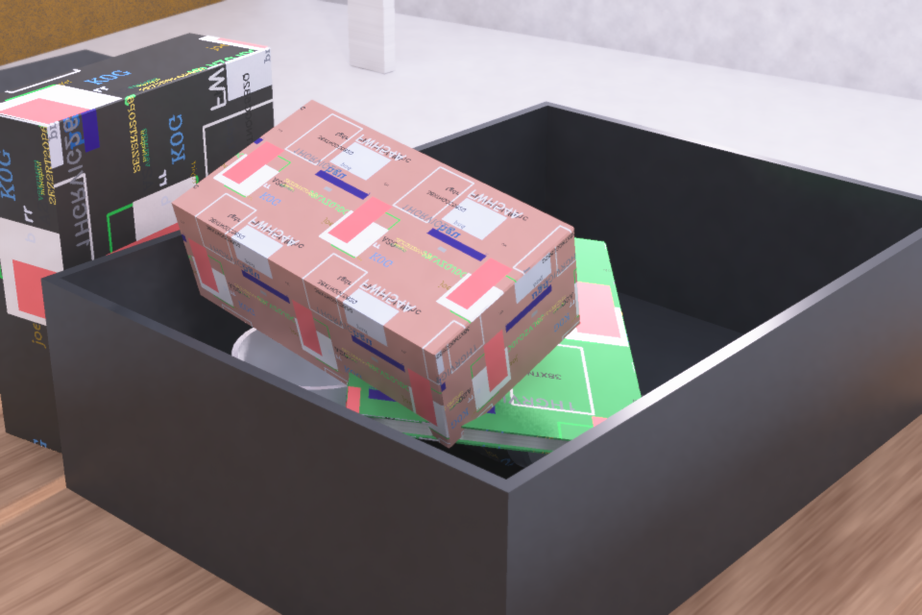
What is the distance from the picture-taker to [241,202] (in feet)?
2.390

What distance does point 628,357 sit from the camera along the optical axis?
2.513ft

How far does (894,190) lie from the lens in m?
0.865

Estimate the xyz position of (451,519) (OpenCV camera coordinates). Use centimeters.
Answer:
(-0.4, 8.3, 59.4)

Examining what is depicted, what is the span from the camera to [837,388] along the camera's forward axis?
2.531ft

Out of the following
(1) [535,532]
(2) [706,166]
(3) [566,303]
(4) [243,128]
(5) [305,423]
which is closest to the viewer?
(1) [535,532]

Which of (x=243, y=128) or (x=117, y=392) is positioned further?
(x=243, y=128)

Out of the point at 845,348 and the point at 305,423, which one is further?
the point at 845,348

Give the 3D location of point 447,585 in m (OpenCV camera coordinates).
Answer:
(-0.006, 0.112, 0.609)

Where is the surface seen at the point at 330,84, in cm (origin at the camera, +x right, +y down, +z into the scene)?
(-31.8, -54.5, 369.7)

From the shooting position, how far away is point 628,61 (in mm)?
3897

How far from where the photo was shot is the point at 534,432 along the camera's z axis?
2.273ft

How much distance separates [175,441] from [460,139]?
0.323 meters

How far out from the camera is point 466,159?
963 mm

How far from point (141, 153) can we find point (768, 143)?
2.645m

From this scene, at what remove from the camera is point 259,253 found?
0.701 m

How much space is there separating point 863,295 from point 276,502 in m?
0.314

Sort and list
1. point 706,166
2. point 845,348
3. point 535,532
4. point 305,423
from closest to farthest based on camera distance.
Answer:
point 535,532 → point 305,423 → point 845,348 → point 706,166

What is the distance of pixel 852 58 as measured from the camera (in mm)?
3649

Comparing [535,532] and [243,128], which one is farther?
[243,128]

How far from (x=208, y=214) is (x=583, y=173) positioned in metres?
0.352

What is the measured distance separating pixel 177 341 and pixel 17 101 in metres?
0.181

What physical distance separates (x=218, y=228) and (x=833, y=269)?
385 millimetres
